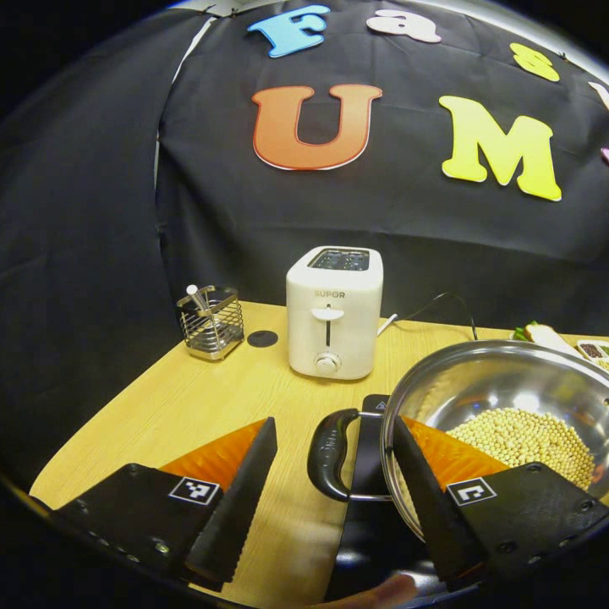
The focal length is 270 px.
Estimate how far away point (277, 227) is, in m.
0.550
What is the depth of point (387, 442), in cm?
13.3
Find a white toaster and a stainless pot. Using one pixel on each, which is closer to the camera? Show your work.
White toaster: at (334, 277), depth ≈ 29.7 cm
Stainless pot: at (485, 375), depth ≈ 22.2 cm
Depths: 22.2 < 29.7
Closer: stainless pot
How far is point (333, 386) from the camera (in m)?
0.333
